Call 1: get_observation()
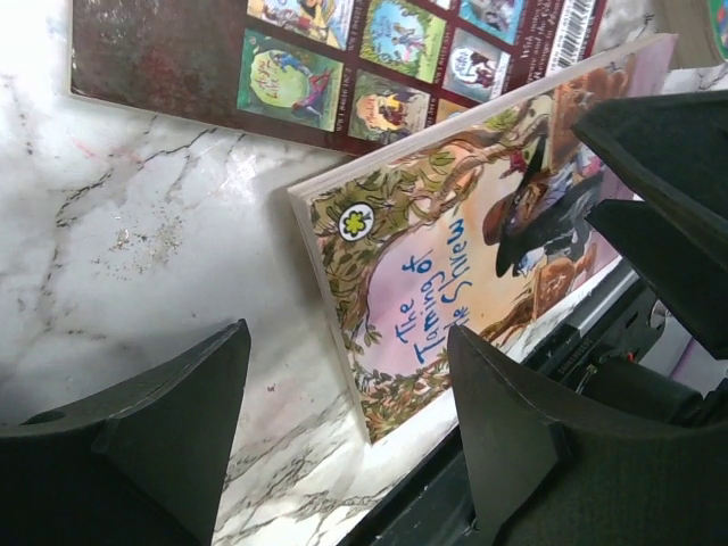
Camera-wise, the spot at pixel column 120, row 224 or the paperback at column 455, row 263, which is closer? Going with the spot at pixel column 120, row 224.
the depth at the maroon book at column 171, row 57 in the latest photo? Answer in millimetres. Maybe 109 mm.
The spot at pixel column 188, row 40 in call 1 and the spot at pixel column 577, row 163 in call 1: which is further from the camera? Probably the spot at pixel column 577, row 163 in call 1.
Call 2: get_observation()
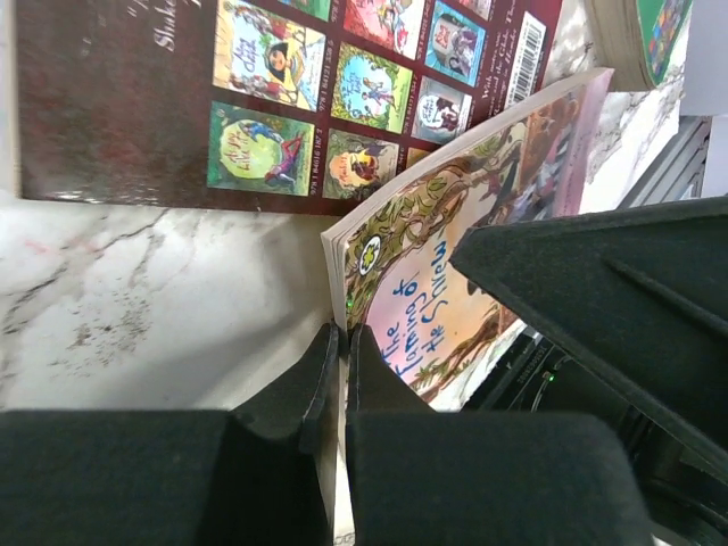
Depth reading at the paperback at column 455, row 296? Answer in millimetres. Estimated at 196 mm.
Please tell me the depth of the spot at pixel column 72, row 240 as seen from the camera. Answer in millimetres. Roughly 104 mm.
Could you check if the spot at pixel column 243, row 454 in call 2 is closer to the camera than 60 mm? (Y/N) Y
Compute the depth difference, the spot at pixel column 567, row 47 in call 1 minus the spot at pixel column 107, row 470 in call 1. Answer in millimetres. 123 mm more distance.
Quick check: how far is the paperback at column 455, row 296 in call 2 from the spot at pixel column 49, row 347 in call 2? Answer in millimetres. Around 146 mm, point to point.
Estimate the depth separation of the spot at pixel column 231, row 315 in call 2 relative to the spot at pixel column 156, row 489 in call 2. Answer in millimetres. Roughly 109 mm farther from the camera.
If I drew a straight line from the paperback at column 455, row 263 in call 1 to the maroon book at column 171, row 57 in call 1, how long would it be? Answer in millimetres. 121 mm
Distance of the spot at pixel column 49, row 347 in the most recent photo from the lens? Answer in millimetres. 107 mm.
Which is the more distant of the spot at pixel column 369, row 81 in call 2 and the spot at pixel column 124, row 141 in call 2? That would be the spot at pixel column 369, row 81 in call 2.
